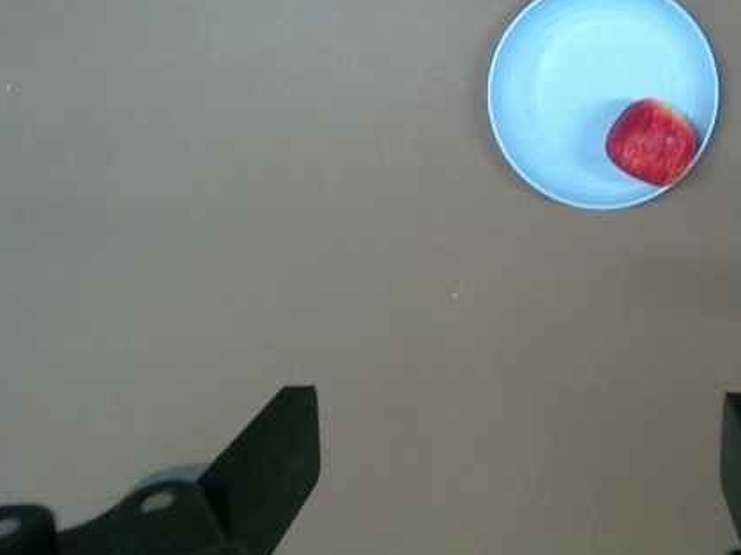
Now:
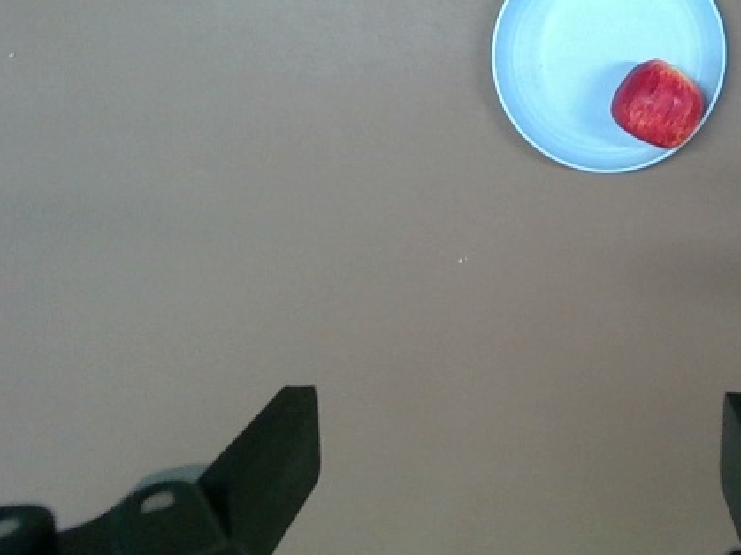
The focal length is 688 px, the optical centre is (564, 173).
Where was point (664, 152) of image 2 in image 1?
[657, 189]
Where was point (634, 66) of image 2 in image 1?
[628, 104]
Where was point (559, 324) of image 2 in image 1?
[553, 358]
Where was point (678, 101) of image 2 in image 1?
[671, 140]
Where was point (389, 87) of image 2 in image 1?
[386, 122]
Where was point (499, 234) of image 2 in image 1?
[493, 268]
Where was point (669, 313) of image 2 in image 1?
[662, 347]
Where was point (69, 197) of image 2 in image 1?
[63, 228]
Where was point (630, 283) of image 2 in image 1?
[623, 317]
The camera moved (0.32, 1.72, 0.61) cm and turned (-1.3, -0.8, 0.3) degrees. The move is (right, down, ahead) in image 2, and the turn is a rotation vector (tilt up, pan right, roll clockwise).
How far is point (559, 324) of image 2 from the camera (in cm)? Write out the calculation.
In image 1: (553, 358)
Lens distortion: small
Without the rotation = (553, 358) rotated by (1.3, 0.8, -0.3) degrees = (564, 341)
Disparity in y = 341 - 324 = 17 px
Pixels from centre = 341 - 173 = 168 px
Depth = (focal length * move down - pixels from centre * move ahead) / disparity = (688 * 1.72 - 168 * 0.61) / 17 = (1183.36 - 102.48) / 17 = 1080.88 / 17 = 63.6 cm
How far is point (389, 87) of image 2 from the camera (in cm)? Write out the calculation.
In image 1: (386, 122)
Lens distortion: small
Without the rotation = (386, 122) rotated by (1.3, 0.8, -0.3) degrees = (396, 107)
Disparity in y = 107 - 87 = 20 px
Pixels from centre = 107 - 173 = -66 px
Depth = (focal length * move down - pixels from centre * move ahead) / disparity = (688 * 1.72 - (-66) * 0.61) / 20 = (1183.36 - (-40.26)) / 20 = 1223.62 / 20 = 61.2 cm
